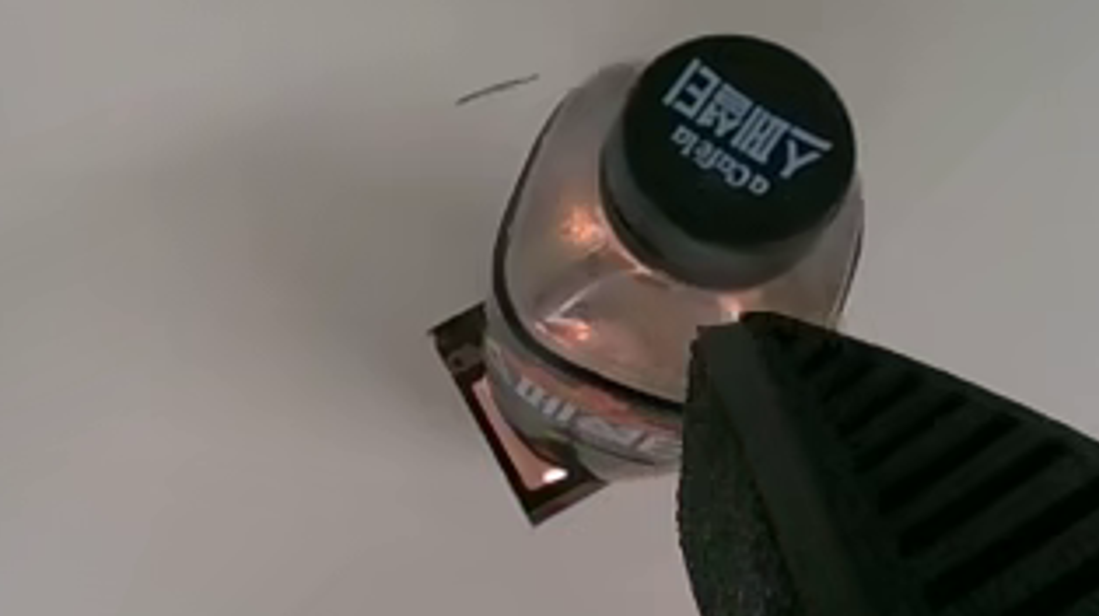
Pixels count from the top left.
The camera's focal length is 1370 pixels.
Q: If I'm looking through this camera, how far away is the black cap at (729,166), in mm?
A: 223
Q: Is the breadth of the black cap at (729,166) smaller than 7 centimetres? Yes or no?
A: yes
